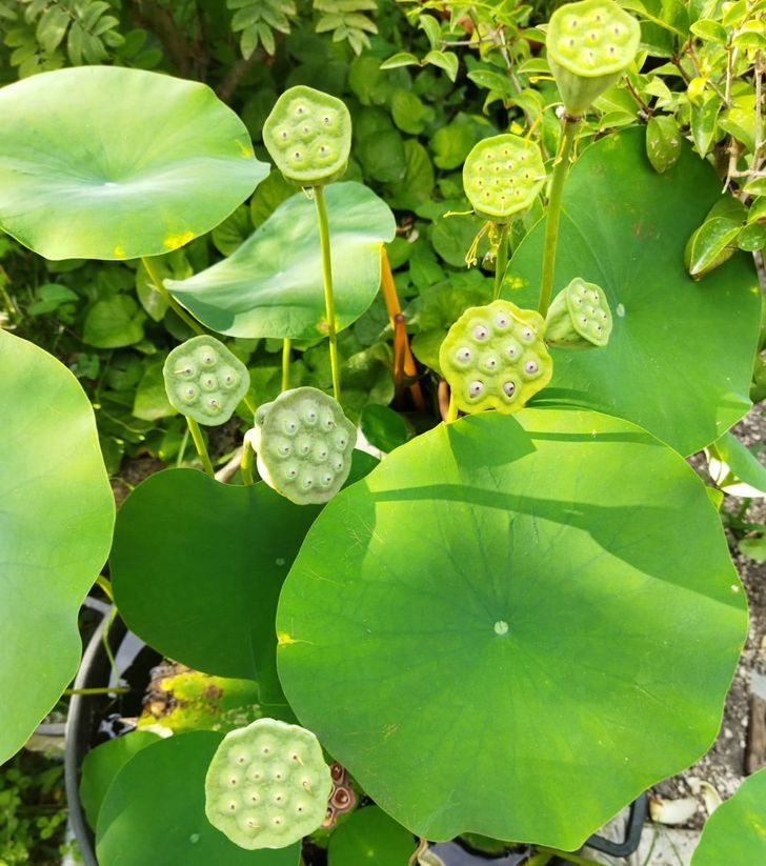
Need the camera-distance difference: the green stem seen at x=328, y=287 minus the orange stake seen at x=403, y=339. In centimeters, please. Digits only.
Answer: -29.2
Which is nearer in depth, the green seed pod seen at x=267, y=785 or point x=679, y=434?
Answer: green seed pod seen at x=267, y=785
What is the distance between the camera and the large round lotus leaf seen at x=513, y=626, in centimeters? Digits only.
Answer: 83.8
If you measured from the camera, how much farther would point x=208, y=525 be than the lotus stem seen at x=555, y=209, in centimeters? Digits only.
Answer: 18.1
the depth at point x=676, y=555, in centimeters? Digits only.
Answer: 81.6
